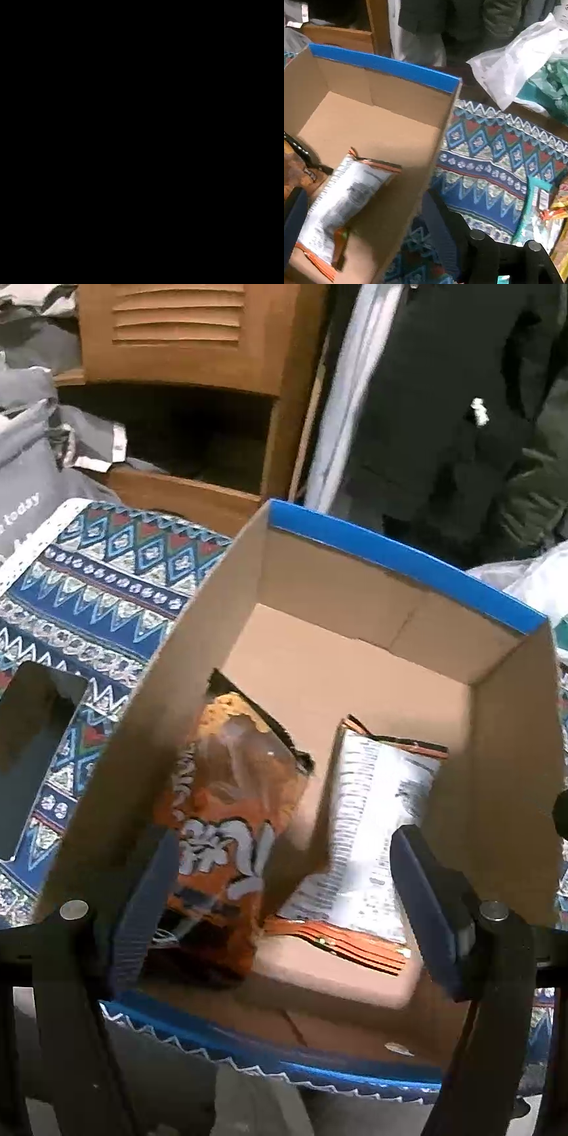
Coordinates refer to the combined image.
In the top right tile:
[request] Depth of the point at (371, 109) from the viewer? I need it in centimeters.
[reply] Somewhere near 33.4 cm.
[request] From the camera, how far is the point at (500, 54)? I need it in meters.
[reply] About 0.424 m.
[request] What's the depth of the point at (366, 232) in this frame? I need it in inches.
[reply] About 9.7 in.
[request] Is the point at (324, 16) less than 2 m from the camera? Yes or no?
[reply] Yes
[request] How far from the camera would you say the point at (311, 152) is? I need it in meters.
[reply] The camera is 0.291 m from the point at (311, 152).
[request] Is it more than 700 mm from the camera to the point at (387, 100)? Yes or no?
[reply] No
